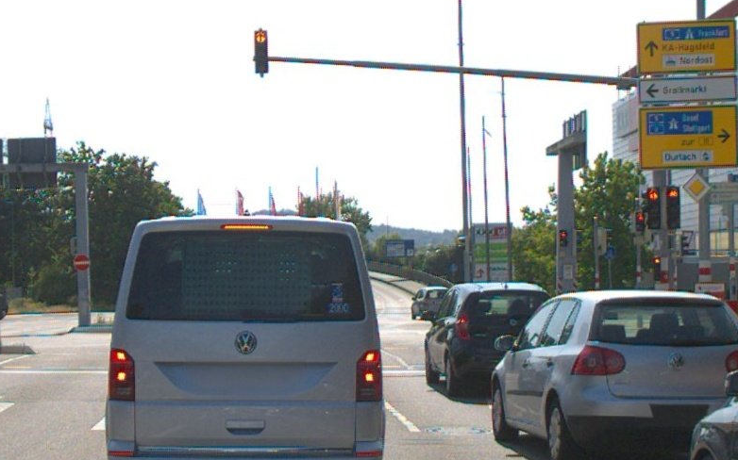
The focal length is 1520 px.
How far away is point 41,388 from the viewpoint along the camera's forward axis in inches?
866

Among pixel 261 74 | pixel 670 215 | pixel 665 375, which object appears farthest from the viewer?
pixel 670 215

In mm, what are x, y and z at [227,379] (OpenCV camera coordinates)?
(-906, 915, 9722)

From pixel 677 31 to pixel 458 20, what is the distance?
1086 inches

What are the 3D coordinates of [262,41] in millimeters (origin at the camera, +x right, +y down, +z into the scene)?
(-2121, -3582, 30352)

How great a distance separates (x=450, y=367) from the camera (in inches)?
848

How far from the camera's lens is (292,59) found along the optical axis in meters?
30.8

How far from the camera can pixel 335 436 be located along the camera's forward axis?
9749mm

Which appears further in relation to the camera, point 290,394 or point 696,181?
point 696,181

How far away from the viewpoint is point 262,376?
979 cm

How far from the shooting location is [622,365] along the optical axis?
12457 mm

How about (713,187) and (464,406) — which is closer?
(464,406)

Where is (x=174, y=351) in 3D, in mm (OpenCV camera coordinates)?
(-1249, 743, 9715)

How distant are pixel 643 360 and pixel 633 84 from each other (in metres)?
19.1

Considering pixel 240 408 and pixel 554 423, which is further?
pixel 554 423

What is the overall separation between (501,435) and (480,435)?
0.68 feet

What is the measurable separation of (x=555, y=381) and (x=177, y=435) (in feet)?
14.6

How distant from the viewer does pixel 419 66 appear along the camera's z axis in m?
30.9

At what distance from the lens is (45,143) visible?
56.2m

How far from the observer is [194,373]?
32.0ft

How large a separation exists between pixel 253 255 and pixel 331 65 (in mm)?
21289

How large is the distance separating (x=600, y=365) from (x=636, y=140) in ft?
61.6

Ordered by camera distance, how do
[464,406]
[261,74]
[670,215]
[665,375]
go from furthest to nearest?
[670,215]
[261,74]
[464,406]
[665,375]
